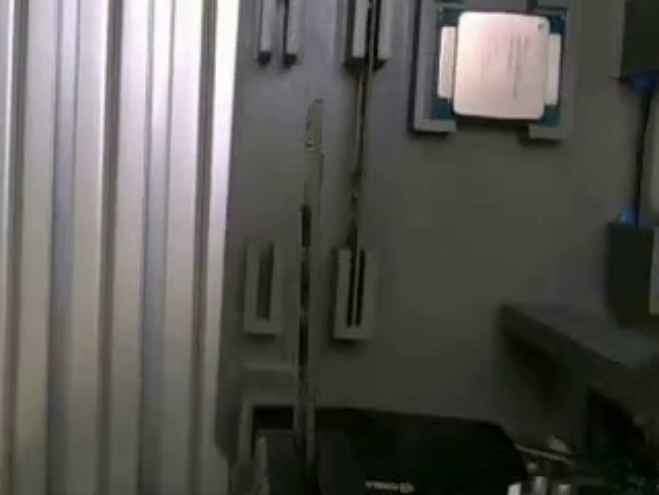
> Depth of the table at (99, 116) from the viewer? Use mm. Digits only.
333
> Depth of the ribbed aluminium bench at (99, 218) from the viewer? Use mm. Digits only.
336
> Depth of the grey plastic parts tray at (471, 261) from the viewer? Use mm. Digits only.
351
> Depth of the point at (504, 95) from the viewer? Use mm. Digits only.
333
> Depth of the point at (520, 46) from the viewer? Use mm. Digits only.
332
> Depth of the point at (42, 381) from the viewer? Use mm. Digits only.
338
